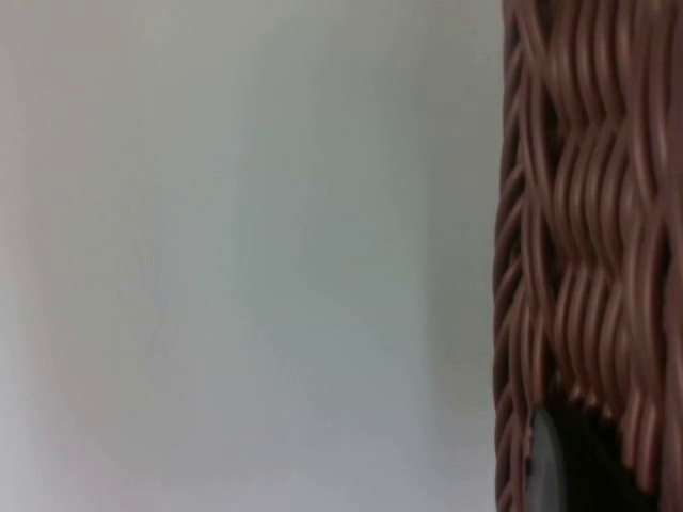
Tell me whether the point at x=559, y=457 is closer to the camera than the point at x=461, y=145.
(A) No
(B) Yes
B
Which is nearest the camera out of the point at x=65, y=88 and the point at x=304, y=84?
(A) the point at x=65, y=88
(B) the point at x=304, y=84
A
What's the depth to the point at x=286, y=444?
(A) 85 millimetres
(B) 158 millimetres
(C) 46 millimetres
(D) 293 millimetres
D
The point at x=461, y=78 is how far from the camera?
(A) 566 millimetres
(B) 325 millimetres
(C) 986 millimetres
B
